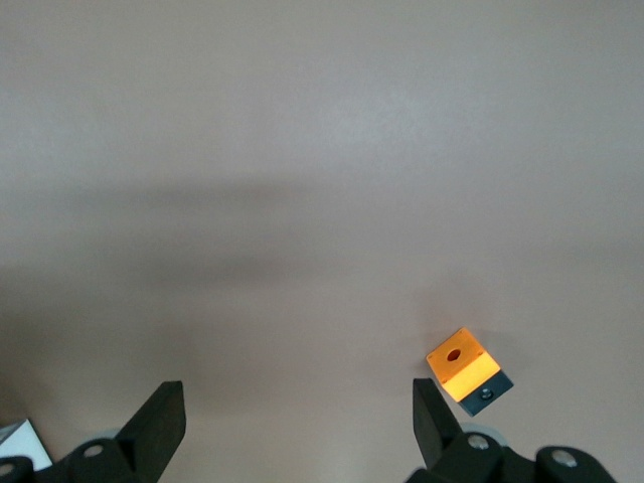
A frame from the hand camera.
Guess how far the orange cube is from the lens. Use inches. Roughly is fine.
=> 19
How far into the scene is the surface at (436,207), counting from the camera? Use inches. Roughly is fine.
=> 20
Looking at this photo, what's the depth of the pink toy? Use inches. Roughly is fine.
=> pink toy not found
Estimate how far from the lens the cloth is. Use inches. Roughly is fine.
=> not visible
